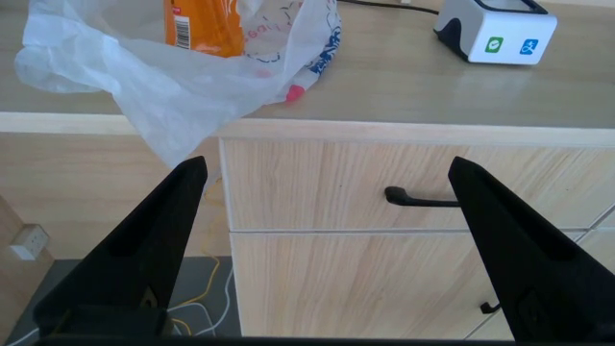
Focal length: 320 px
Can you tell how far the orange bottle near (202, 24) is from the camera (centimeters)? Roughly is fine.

26

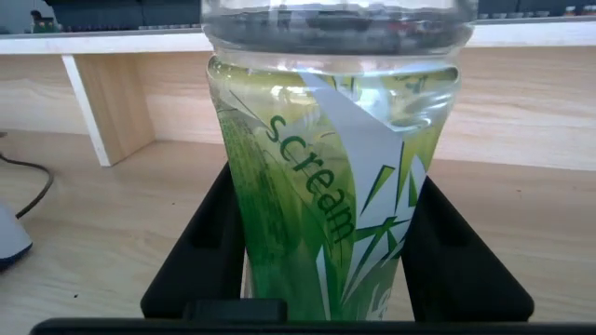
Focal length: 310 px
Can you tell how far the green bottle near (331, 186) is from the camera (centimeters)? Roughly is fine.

7

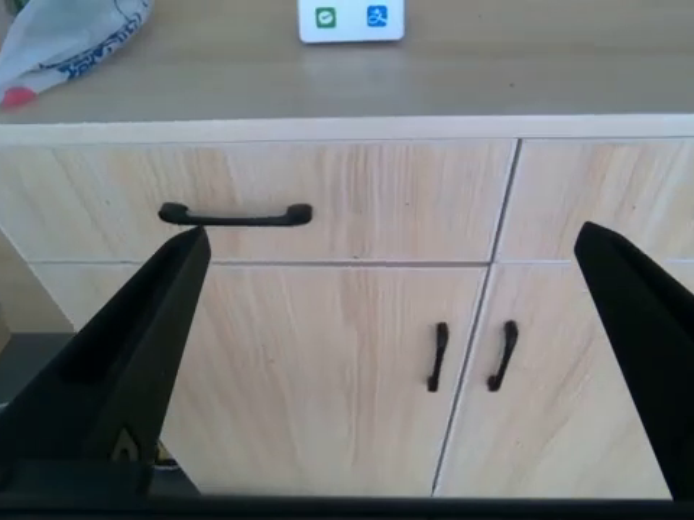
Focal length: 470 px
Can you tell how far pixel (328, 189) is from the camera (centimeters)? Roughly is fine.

42

